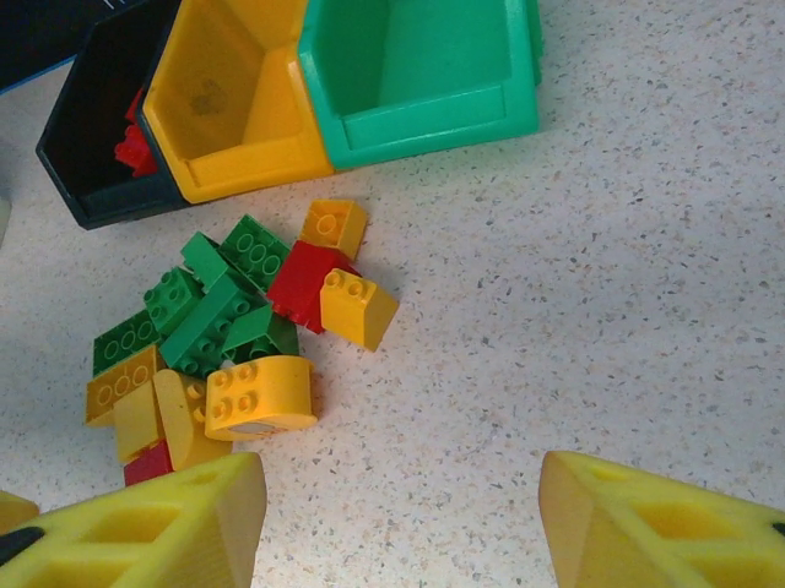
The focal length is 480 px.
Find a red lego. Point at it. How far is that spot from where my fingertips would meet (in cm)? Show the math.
Where the fingertips would meet: pixel (401, 477), depth ~ 9.3 cm
Red lego: pixel (296, 288), depth ~ 26.6 cm
Ahead = object depth - fingertip depth = 26.6 - 9.3 = 17.3 cm
Right of the fingertips ~ -5.6 cm
Down from the fingertips ~ -4.0 cm
Distance = sqrt(ahead**2 + right**2 + down**2) = sqrt(17.3**2 + (-5.6)**2 + (-4.0)**2) = 18.6 cm
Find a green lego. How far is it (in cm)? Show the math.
Location: (176, 294)
Edge pixels: (152, 318), (193, 277)
Size in pixels = sqrt((193 - 152)**2 + (318 - 277)**2) = 58 px
Actual size ~ 3.4 cm
Depth = focal length * actual size / size in pixels = 480 * 3.4 / 58 = 28.1 cm
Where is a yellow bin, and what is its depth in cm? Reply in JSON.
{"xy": [227, 110], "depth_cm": 36.9}
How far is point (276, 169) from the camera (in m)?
0.304
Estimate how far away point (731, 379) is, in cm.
19.2
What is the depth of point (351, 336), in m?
0.258
